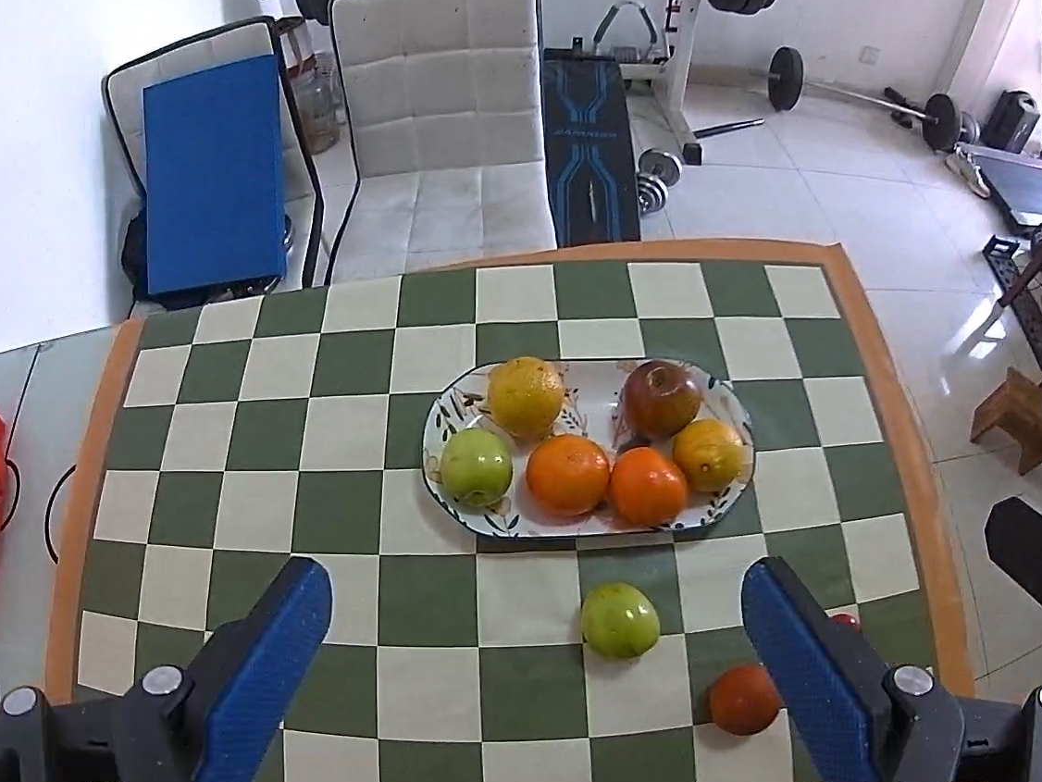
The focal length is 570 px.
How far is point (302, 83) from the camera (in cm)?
171.7
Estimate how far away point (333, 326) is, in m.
0.559
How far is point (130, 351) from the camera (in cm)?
54.9
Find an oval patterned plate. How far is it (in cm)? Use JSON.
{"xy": [459, 509], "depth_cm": 43.8}
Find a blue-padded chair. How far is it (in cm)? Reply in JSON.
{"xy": [211, 171], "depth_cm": 88.4}
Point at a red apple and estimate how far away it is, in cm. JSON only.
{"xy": [662, 397], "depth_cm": 44.4}
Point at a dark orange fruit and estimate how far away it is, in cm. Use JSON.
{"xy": [742, 698], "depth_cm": 34.1}
